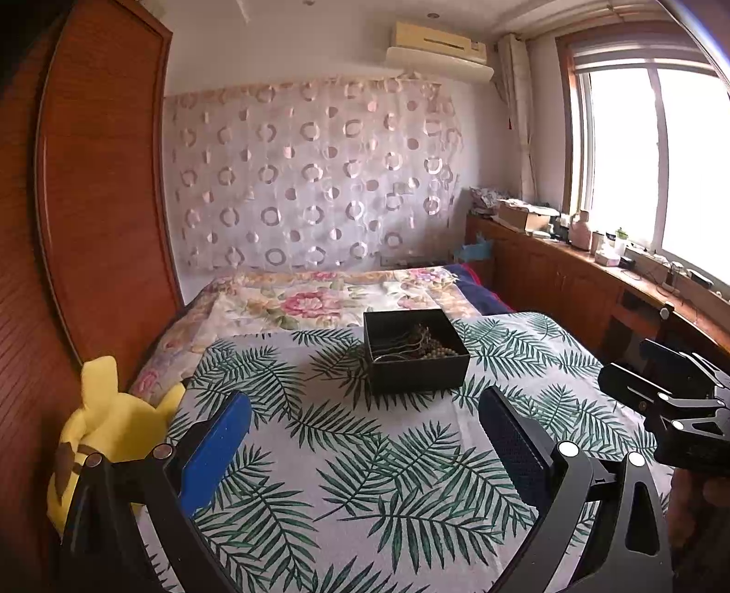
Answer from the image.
The z-distance from the camera to the surface at (x=242, y=111) is 163.4 cm.
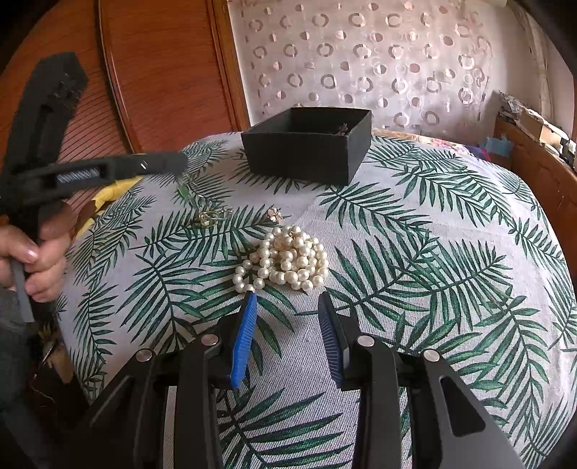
The z-distance from the camera to the surface at (x=227, y=154) is 34.8 cm.
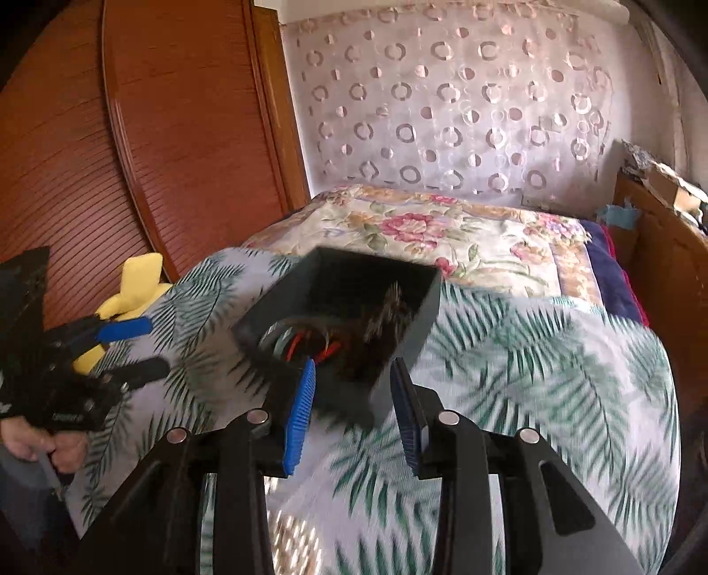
The z-distance from the camera to the surface at (x=263, y=375) is 22.5 cm.
